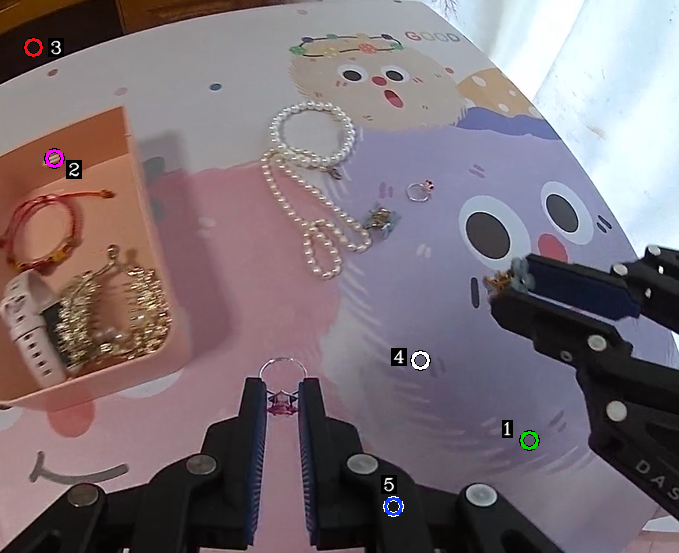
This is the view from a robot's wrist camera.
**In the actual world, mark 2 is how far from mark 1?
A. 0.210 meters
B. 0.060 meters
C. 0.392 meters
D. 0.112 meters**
C

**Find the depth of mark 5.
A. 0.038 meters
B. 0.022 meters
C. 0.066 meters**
C

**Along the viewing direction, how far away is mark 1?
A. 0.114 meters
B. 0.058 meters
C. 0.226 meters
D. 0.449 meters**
C

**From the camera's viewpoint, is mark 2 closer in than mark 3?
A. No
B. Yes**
B

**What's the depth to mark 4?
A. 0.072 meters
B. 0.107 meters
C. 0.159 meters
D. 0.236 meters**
D

